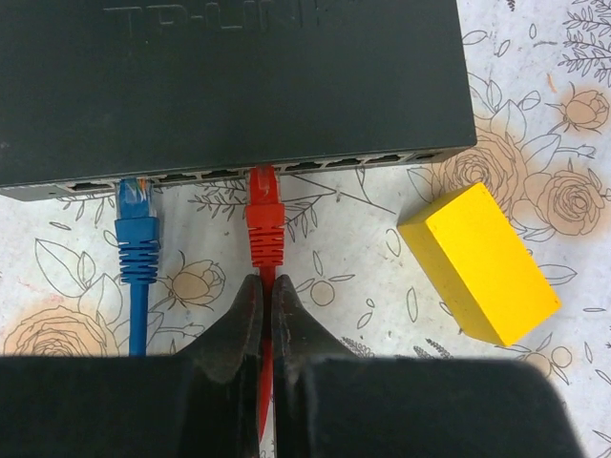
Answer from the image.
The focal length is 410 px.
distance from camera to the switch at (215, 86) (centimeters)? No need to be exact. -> Estimated at 13 centimeters.
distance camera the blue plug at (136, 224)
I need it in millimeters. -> Around 130 millimeters.
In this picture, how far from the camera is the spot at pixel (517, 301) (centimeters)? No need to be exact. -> It's roughly 14 centimeters from the lens.
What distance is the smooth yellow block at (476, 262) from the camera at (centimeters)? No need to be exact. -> The depth is 14 centimeters.
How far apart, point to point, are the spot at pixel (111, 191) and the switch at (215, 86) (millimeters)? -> I get 54 millimeters.
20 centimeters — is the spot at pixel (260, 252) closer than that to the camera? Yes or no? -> Yes
